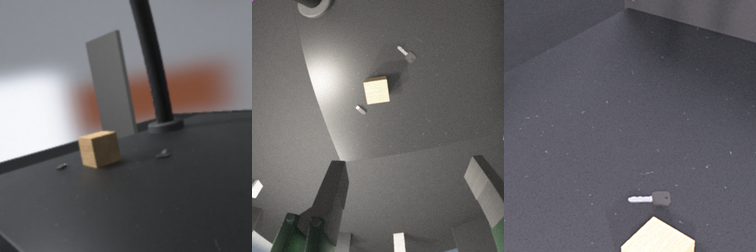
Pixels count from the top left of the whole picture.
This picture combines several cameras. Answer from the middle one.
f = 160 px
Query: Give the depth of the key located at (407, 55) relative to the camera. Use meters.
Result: The estimated depth of the key located at (407, 55) from the camera is 0.35 meters.
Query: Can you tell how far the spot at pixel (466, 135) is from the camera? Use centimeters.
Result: Measured from the camera, the spot at pixel (466, 135) is 46 centimeters away.
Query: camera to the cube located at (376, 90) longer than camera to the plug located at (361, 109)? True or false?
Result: False.
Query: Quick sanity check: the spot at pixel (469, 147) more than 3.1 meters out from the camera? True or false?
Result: False.
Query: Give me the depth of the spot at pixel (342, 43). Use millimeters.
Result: The spot at pixel (342, 43) sits 339 millimeters from the camera.
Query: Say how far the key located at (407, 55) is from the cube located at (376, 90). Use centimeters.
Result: Going straight from the key located at (407, 55) to the cube located at (376, 90) covers 12 centimeters.
